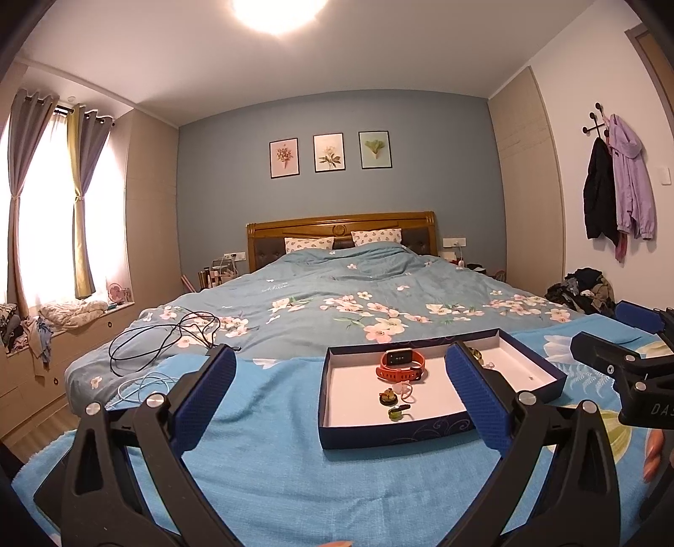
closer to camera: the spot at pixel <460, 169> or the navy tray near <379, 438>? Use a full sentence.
Looking at the spot at pixel <460, 169> and the navy tray near <379, 438>, the camera sits closer to the navy tray near <379, 438>.
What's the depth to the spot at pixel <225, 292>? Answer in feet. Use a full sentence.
From where the picture was taken, the spot at pixel <225, 292> is about 4.2 feet away.
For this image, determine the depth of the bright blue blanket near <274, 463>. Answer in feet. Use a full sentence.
The bright blue blanket near <274, 463> has a depth from the camera of 0.6 feet.
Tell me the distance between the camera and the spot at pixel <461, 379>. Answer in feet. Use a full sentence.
In this image, the depth of the spot at pixel <461, 379> is roughly 0.3 feet.
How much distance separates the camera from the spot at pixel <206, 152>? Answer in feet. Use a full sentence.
Measured from the camera, the spot at pixel <206, 152> is 7.8 feet away.
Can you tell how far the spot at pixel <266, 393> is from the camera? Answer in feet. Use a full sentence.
The spot at pixel <266, 393> is at a depth of 1.0 feet.
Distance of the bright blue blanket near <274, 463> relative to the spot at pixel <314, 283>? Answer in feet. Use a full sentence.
The distance from the spot at pixel <314, 283> to the bright blue blanket near <274, 463> is 3.4 feet.
